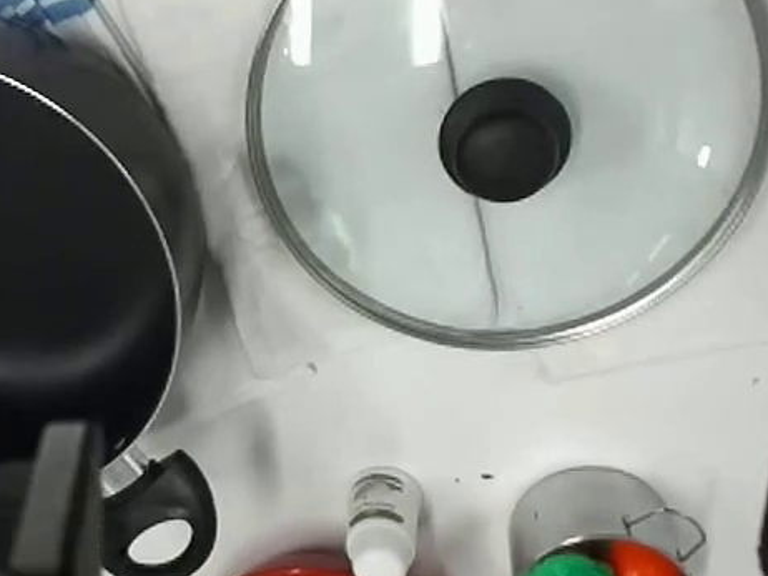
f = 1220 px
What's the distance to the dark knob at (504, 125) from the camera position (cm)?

55.4 centimeters

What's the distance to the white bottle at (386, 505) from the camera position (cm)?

68.8 centimeters

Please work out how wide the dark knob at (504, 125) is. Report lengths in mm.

57 millimeters

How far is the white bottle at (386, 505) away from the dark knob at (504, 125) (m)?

0.236 meters

